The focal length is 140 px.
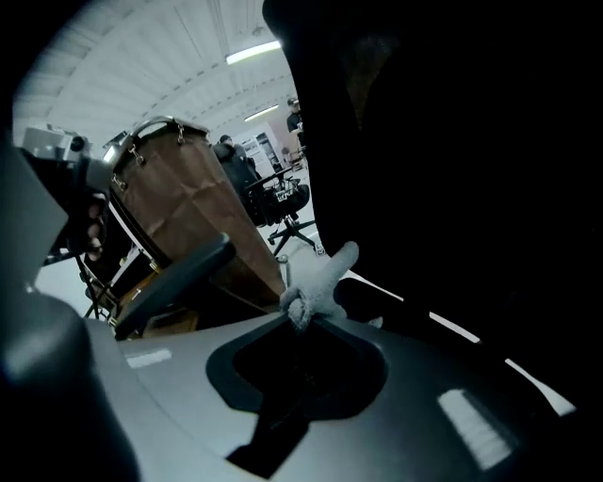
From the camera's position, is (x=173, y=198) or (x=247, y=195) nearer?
(x=173, y=198)

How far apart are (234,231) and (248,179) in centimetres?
74.2

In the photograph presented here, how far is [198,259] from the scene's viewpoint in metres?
0.152

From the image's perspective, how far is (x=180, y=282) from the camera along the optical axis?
14.2 cm

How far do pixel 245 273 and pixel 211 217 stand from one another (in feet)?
0.816

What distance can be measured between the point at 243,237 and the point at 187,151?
1.281 ft

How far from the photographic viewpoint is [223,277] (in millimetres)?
539

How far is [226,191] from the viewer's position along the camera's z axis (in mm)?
557

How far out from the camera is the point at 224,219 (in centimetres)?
48.6

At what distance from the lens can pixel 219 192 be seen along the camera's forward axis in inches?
19.60

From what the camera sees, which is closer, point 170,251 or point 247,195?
point 170,251

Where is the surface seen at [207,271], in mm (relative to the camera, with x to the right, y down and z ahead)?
(-116, 37, 153)

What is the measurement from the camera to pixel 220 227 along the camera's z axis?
0.447 metres

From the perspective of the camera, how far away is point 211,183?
0.459 meters

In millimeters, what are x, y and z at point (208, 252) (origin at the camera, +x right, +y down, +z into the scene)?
(-115, 14, 155)

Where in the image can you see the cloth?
[319, 280]

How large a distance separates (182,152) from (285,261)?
0.812 metres

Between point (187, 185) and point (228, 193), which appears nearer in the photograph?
point (187, 185)
